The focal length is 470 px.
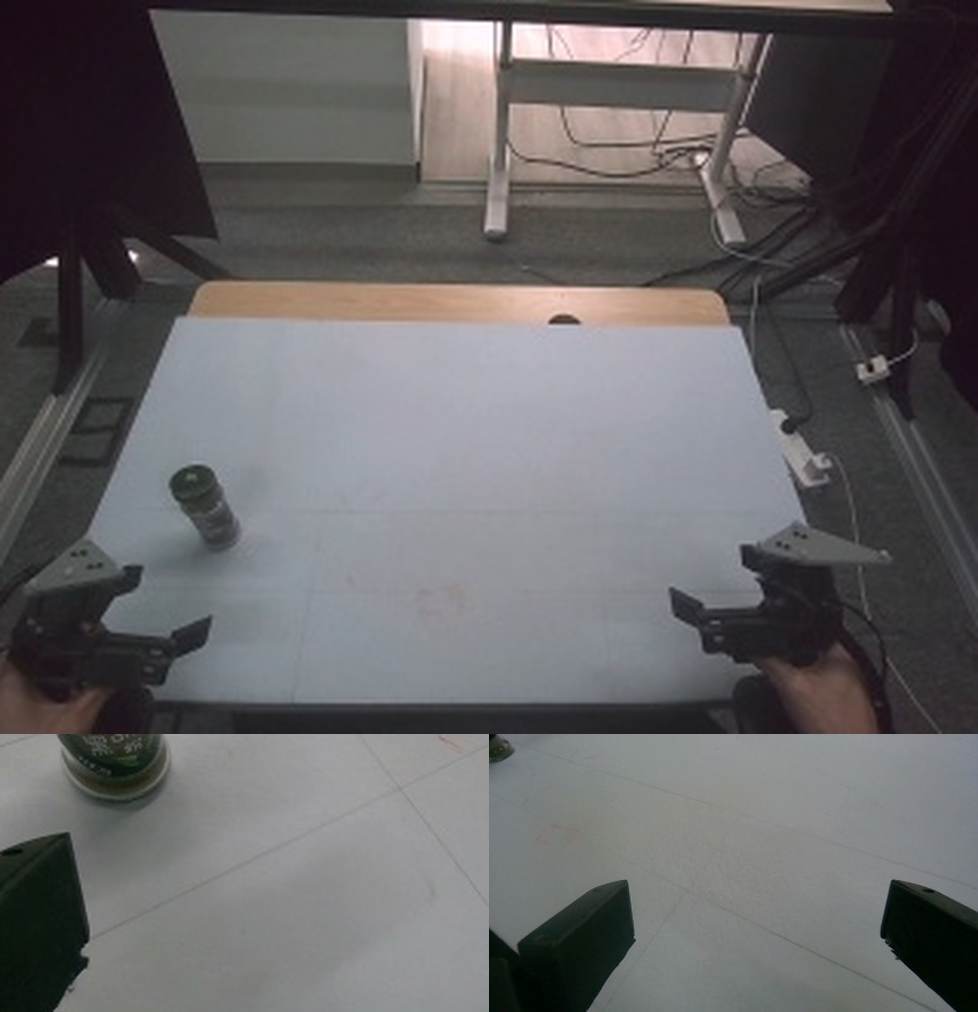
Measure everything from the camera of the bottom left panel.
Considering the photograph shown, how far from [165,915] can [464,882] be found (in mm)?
125

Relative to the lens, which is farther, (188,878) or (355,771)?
(355,771)

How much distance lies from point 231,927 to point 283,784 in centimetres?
7.0

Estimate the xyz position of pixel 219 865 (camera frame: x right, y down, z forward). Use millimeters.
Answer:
(-10, -3, 186)

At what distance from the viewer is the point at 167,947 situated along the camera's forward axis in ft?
0.56

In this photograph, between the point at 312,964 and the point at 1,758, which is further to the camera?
the point at 1,758

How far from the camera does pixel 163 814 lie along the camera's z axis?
194mm

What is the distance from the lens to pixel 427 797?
20.8 cm

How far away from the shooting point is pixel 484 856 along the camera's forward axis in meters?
0.20

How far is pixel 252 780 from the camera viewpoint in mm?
205

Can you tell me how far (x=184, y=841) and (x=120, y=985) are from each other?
6.1 cm

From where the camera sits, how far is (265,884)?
18.4cm

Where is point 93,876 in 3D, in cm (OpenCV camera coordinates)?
(-5.6, 0.1, 18.0)

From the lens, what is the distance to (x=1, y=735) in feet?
0.67

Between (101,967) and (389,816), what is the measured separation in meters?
0.13

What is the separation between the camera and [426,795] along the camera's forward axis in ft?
0.68

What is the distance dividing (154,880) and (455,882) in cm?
12.5

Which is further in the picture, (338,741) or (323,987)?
(338,741)

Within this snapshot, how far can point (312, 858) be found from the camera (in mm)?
190

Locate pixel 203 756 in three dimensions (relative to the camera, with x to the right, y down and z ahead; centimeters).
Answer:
(-1.7, -5.1, 20.8)
